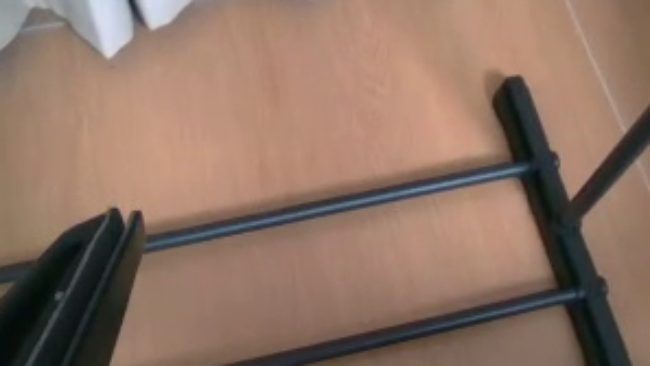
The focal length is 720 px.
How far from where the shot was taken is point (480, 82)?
3.045ft

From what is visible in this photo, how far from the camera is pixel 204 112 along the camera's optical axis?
895 millimetres

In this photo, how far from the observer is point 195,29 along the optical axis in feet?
3.113

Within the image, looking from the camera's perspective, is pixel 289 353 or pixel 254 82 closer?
pixel 289 353

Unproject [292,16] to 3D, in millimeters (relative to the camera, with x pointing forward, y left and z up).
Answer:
(963, 42, 215)

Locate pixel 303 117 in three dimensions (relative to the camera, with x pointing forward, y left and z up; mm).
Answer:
(897, 26, 80)

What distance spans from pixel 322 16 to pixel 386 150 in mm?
210

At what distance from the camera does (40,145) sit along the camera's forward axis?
869mm

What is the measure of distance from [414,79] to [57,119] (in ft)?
1.443

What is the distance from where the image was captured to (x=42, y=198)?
83.9cm

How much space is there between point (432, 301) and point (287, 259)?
0.556ft

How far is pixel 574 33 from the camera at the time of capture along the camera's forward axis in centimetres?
96.8

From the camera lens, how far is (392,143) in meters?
0.884

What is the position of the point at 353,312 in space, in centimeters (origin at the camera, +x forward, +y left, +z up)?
(78.9, -3.2, -14.3)

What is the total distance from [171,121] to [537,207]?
17.68 inches

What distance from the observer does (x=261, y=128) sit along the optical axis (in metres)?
0.888

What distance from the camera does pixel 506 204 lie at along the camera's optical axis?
33.54 inches

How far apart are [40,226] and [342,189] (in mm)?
348

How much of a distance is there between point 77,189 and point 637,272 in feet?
2.158
